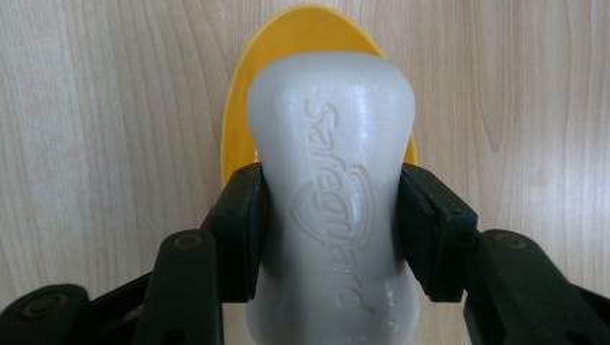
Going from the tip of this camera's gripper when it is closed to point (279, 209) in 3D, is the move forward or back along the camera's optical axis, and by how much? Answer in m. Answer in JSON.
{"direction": "back", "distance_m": 0.024}

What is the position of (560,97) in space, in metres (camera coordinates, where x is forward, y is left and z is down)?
(0.195, -0.161, -0.047)

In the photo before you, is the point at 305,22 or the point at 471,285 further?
the point at 305,22

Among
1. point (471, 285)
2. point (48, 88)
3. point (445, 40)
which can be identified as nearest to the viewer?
point (471, 285)

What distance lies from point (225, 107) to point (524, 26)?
0.18 metres

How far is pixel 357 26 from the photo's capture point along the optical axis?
0.554ft

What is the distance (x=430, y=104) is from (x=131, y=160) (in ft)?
0.55

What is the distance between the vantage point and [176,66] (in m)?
0.16

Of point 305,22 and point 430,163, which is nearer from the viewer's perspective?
point 305,22

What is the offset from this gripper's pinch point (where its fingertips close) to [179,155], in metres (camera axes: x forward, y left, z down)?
(0.051, 0.074, -0.015)

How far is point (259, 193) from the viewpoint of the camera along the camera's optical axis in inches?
3.46

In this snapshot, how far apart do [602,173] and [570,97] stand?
0.06 meters

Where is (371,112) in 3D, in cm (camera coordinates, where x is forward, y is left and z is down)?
(8.3, -1.8, -1.6)

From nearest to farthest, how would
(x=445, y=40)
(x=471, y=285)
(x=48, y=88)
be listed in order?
(x=471, y=285) < (x=48, y=88) < (x=445, y=40)

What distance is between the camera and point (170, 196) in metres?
0.16

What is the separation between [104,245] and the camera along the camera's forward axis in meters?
0.16

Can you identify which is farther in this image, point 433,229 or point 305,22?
point 305,22

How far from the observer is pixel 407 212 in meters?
0.09

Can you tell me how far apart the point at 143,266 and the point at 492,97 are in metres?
0.22

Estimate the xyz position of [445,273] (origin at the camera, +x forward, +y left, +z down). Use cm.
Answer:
(7.4, -3.3, 2.4)

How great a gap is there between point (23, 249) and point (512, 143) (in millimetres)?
278

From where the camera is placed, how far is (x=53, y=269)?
158mm

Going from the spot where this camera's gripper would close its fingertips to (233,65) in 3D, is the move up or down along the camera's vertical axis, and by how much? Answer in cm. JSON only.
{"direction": "up", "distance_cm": 6.3}

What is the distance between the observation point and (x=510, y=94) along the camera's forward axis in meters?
0.19

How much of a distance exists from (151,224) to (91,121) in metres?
0.06

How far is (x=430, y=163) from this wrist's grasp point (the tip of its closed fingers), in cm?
9.9

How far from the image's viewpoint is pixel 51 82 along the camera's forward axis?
0.15 meters
